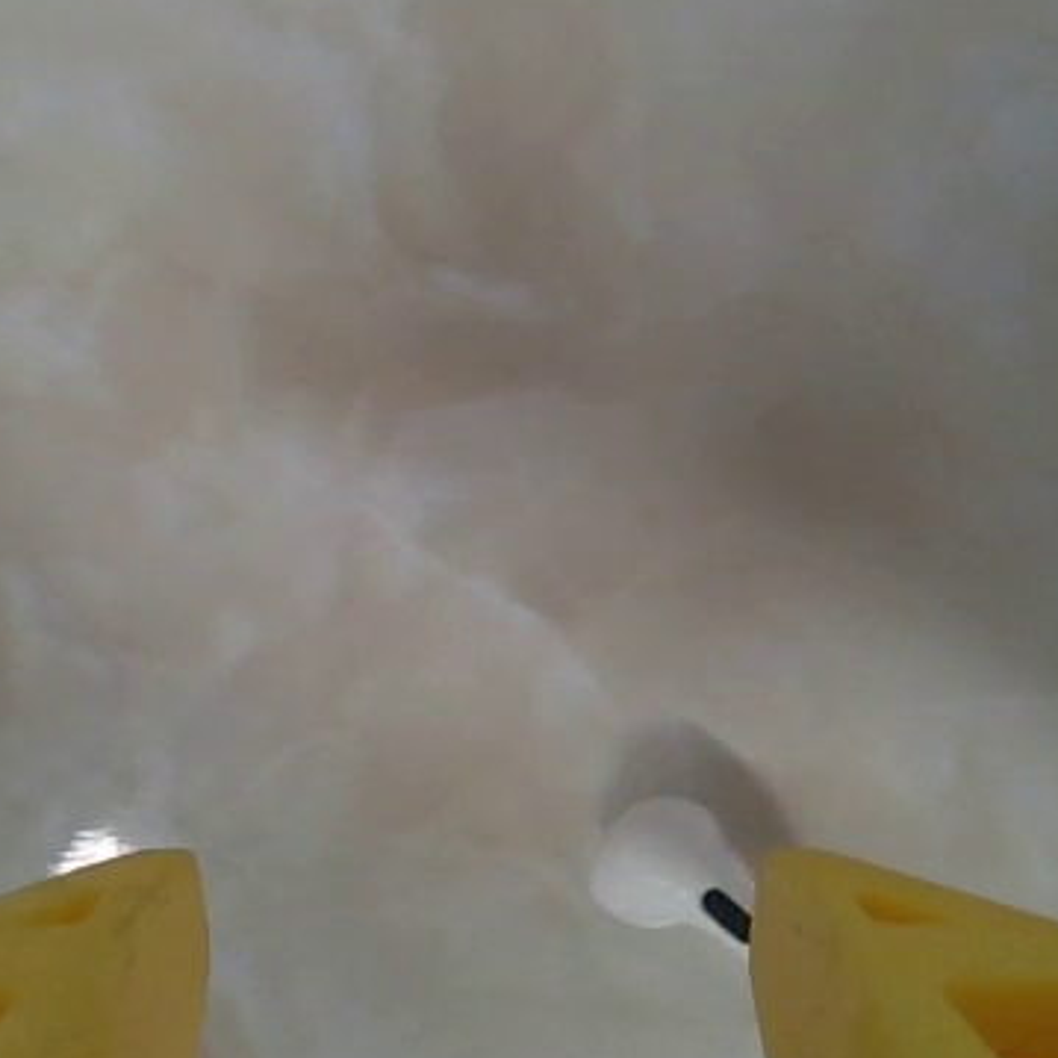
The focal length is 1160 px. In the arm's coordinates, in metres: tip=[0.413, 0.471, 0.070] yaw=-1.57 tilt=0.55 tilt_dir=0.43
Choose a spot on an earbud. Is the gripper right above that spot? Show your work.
Earbud: pixel (655, 862)
Spot straight below the gripper: (580, 774)
Gap right in the picture ≈ 0.009 m
Gap up in the picture ≈ -0.010 m
Picture right, in the arm's axes = (cos(yaw), sin(yaw)) = (cos(-1.57), sin(-1.57)) = (0.001, -1.000)
Picture up, in the arm's axes = (-sin(yaw), cos(yaw)) = (1.000, 0.001)
Move = gap right * picture right + gap up * picture up = 0.009 * (0.001, -1.000) + (-0.010) * (1.000, 0.001) = (-0.010, -0.009) m
New position = tip + move = (0.413, 0.471) + (-0.010, -0.009) = (0.403, 0.462) m
Distance to move = sqrt((-0.010)^2 + (-0.009)^2) = 0.013 m
Lined up (within 0.02 m)? 0.013 < 0.02, so yes
